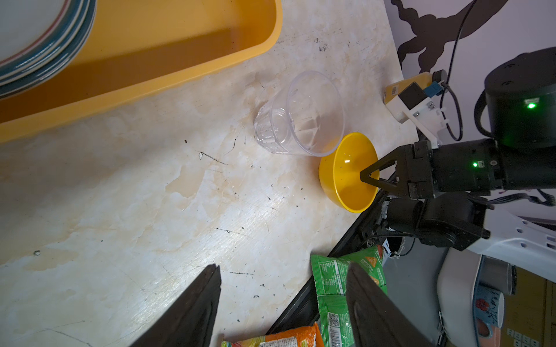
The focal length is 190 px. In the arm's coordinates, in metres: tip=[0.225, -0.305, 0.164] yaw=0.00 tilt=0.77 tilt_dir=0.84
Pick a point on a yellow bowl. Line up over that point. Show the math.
Yellow bowl: pixel (346, 163)
Going straight down, the gripper lands at: (205, 222)
Error right in the image ≈ 0.223 m
Error up in the image ≈ 0.071 m
Image right, in the arm's axes = (cos(yaw), sin(yaw)) = (cos(0.00), sin(0.00)) = (1.000, 0.000)
Image up, in the arm's axes = (-sin(yaw), cos(yaw)) = (0.000, 1.000)
Move = error right * image right + error up * image up = 0.223 * (1.000, 0.000) + 0.071 * (0.000, 1.000) = (0.223, 0.071) m
Goal = tip + move = (0.225, -0.305) + (0.223, 0.071) = (0.448, -0.234) m
Length of the move = sqrt(0.223^2 + 0.071^2) = 0.234 m
Lined up to begin with (within 0.02 m)? 0.234 >= 0.02, so no
